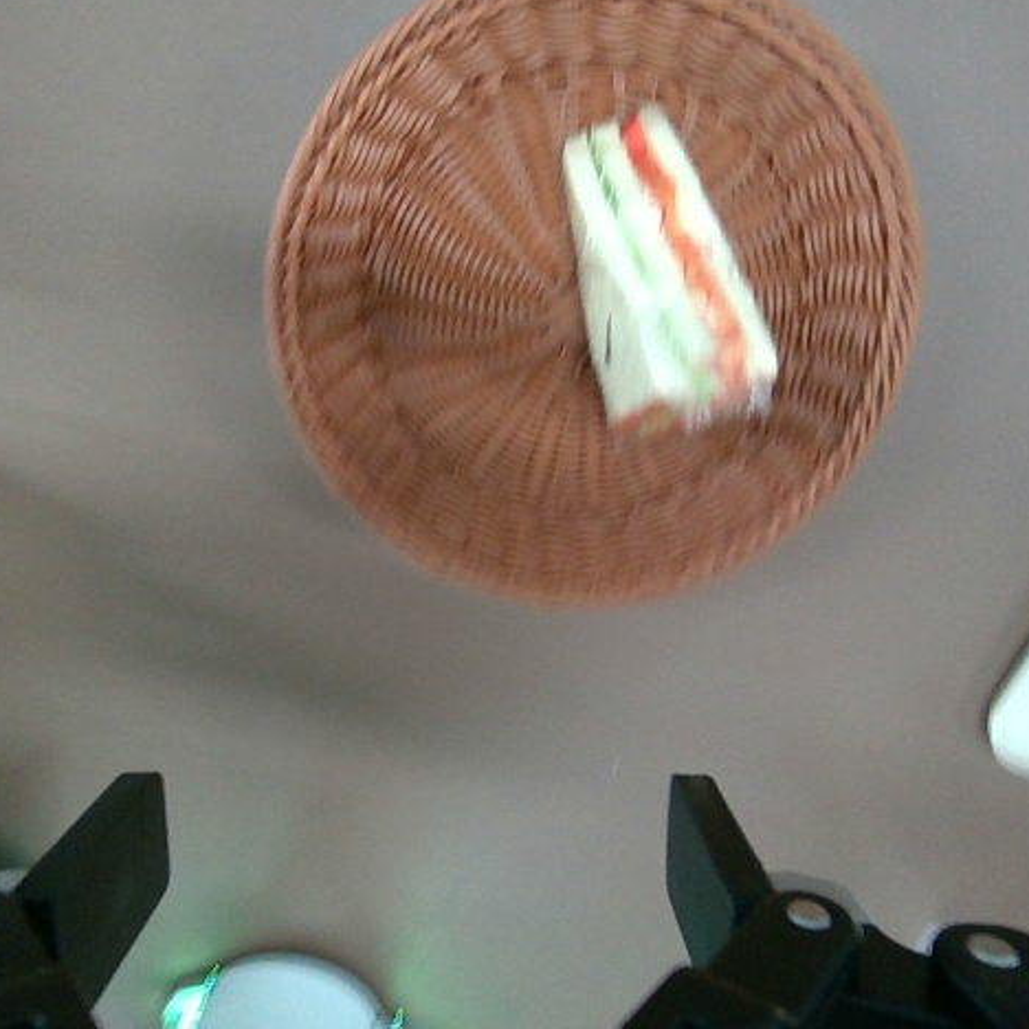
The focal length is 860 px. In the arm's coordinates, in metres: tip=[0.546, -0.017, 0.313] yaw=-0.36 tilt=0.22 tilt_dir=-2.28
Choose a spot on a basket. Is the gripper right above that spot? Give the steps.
Basket: at (429, 352)
Where the gripper would land: (504, 397)
Gap right in the image ≈ -0.039 m
Gap up in the image ≈ 0.023 m
Image right, in the arm's axes = (cos(yaw), sin(yaw)) = (cos(-0.36), sin(-0.36)) = (0.936, -0.352)
Image up, in the arm's axes = (-sin(yaw), cos(yaw)) = (0.352, 0.936)
Move = gap right * image right + gap up * image up = -0.039 * (0.936, -0.352) + 0.023 * (0.352, 0.936) = (-0.028, 0.035) m
Goal = tip + move = (0.546, -0.017) + (-0.028, 0.035) = (0.518, 0.018) m
Length of the move = sqrt((-0.028)^2 + 0.035^2) = 0.045 m
Lined up (within 0.02 m)? 0.045 >= 0.02, so no
